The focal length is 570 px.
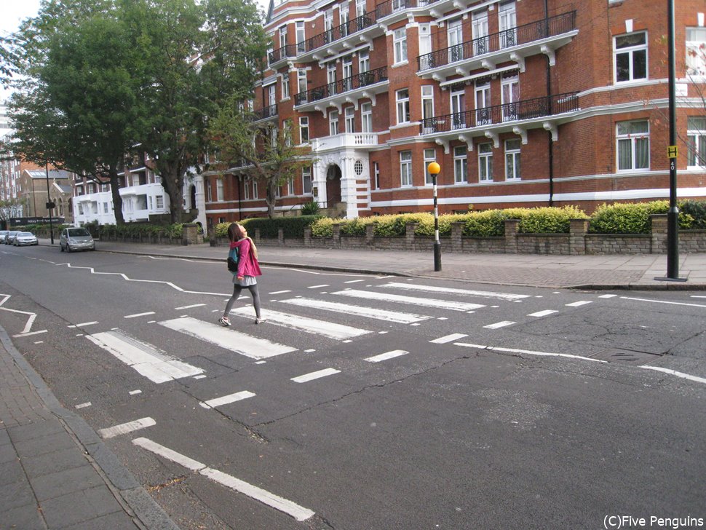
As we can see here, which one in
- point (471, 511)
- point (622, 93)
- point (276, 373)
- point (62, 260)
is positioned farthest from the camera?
point (62, 260)

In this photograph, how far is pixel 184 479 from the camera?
4441 mm

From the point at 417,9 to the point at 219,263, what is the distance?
61.6 ft

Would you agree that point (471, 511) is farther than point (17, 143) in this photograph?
No

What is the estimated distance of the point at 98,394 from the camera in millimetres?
6652

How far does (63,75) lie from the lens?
3331 cm

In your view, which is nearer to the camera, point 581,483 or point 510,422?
point 581,483

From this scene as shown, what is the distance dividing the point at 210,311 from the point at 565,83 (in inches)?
850

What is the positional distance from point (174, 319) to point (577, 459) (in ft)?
27.7

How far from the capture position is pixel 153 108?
1438 inches

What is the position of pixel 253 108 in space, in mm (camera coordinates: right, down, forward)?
(-8386, -13240, 48250)

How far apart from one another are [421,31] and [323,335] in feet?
92.4

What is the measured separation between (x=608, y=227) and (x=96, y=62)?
29798 millimetres

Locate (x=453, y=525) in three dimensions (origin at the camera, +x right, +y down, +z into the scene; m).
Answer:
(0.63, 1.64, 3.59)

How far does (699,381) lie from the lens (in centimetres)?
597

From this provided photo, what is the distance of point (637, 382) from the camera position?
604 centimetres

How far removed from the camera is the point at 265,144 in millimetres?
33469

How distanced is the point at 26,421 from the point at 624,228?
55.0ft

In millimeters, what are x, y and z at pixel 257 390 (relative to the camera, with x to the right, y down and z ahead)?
(-1080, 1417, 6449)

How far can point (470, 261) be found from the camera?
60.2ft

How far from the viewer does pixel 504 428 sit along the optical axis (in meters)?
5.04

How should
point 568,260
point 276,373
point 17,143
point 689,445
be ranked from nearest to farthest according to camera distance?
point 689,445, point 276,373, point 568,260, point 17,143

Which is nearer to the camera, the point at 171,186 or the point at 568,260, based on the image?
the point at 568,260
